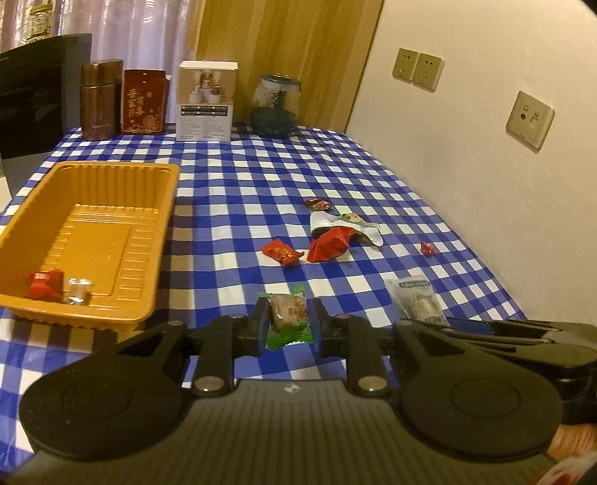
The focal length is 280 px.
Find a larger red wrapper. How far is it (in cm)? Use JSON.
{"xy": [331, 244], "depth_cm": 36.2}
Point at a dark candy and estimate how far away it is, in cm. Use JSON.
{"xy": [318, 203], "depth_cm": 47.0}
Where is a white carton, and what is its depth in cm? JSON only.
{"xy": [205, 101], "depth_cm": 56.2}
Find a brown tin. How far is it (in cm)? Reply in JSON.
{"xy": [101, 98], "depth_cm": 48.3}
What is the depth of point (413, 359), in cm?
6.9
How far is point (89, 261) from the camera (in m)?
0.281
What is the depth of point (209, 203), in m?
0.432
